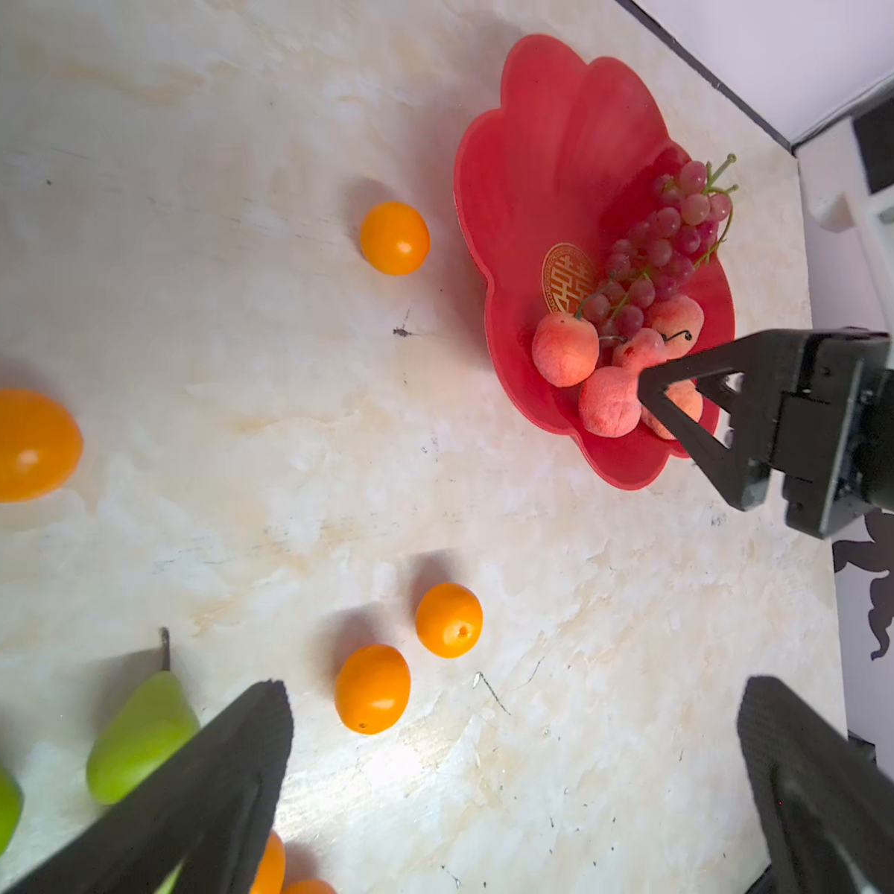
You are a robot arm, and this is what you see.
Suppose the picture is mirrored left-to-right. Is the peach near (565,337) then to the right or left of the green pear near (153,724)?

Left.

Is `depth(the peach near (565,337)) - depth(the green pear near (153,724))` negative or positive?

Positive.

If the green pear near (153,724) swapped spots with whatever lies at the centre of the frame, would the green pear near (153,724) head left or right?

Right.

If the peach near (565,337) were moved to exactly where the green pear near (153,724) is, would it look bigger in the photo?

Yes.

